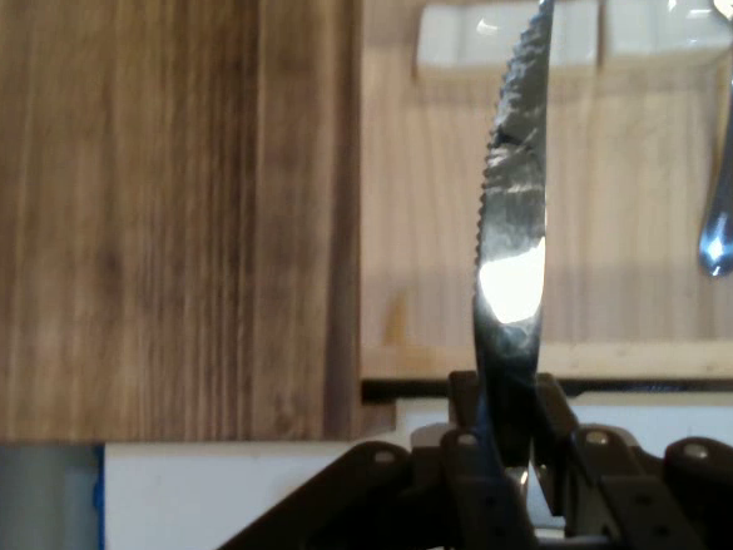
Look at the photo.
Query: Give the 3D distance separating the spot at pixel (625, 282) and the spot at pixel (595, 188).
Result: 5.8 cm.
Query: i need the depth for the spot at pixel (187, 377)
Result: 36.3 cm.
Query: Quick one: depth of the spot at pixel (719, 251)?
Result: 43.4 cm.
Query: closer to camera: the spot at pixel (595, 188) or the spot at pixel (55, 221)?
Result: The spot at pixel (55, 221).
